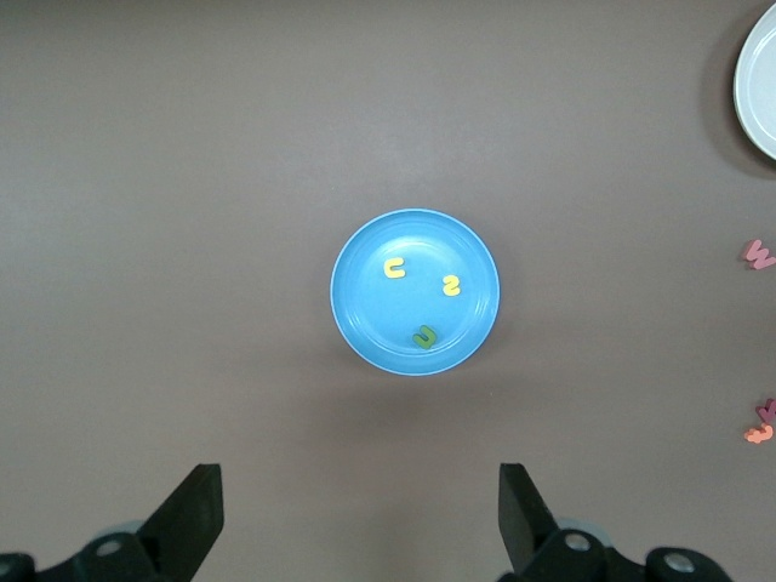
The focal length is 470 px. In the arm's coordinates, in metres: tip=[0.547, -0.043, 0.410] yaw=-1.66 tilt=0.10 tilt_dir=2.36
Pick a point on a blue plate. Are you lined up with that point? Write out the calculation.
Blue plate: pixel (416, 275)
Spot straight below the gripper: (404, 292)
Offset right in the picture ≈ 0.015 m
Offset up in the picture ≈ 0.020 m
Picture right, in the arm's axes = (cos(yaw), sin(yaw)) = (cos(-1.66), sin(-1.66)) = (-0.089, -0.996)
Picture up, in the arm's axes = (-sin(yaw), cos(yaw)) = (0.996, -0.089)
Move = offset right * picture right + offset up * picture up = 0.015 * (-0.089, -0.996) + 0.020 * (0.996, -0.089) = (0.019, -0.017) m
Goal = tip + move = (0.547, -0.043) + (0.019, -0.017) = (0.566, -0.060) m
Distance to move = sqrt(0.019^2 + (-0.017)^2) = 0.025 m
Lined up (within 0.02 m)? 0.025 >= 0.02, so no
